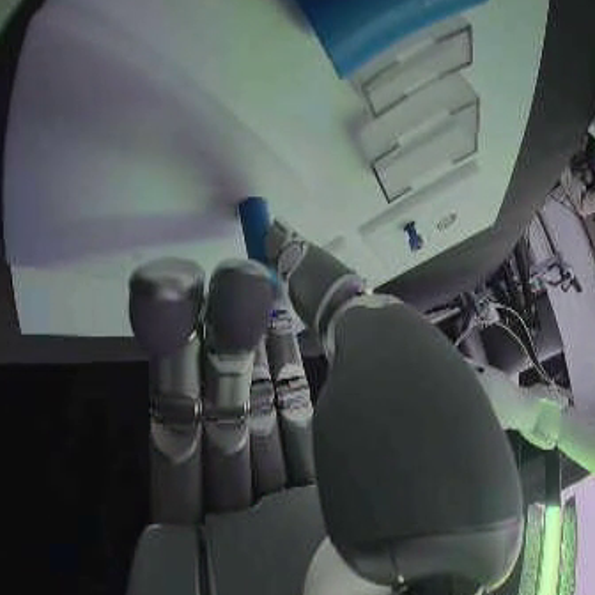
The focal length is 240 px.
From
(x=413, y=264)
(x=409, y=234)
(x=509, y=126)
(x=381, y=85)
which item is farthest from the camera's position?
(x=413, y=264)

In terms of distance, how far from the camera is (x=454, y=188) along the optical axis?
0.175 m

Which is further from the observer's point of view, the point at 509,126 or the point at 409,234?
the point at 409,234

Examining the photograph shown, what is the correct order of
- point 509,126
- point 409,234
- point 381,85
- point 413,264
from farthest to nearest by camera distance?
point 413,264
point 409,234
point 509,126
point 381,85

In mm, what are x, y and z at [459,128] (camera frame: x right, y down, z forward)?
(86, -80, 103)

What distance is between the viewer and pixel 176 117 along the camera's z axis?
8.6 centimetres

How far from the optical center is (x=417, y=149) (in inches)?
4.57

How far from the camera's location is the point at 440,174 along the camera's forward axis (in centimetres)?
15.5

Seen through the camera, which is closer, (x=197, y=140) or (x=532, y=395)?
(x=197, y=140)

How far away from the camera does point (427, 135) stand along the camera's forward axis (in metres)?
0.109

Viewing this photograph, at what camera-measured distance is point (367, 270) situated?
0.275 meters

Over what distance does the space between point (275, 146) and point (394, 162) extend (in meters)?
0.064

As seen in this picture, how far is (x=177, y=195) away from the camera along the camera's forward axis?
118 millimetres

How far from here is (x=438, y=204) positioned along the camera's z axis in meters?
0.187

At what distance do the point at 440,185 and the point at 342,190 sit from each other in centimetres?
8.4

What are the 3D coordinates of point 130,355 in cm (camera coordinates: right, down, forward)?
(-22.2, 5.1, 26.9)

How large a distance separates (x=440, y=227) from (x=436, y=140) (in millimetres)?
137

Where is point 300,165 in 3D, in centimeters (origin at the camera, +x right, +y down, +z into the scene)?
(0.0, -6.0, 13.0)

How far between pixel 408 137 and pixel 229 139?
0.089 m

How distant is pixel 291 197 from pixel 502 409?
0.490 metres

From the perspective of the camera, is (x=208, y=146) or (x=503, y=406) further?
(x=503, y=406)

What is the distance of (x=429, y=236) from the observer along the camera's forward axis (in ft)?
0.779

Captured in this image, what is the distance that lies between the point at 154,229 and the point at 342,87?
0.116 m
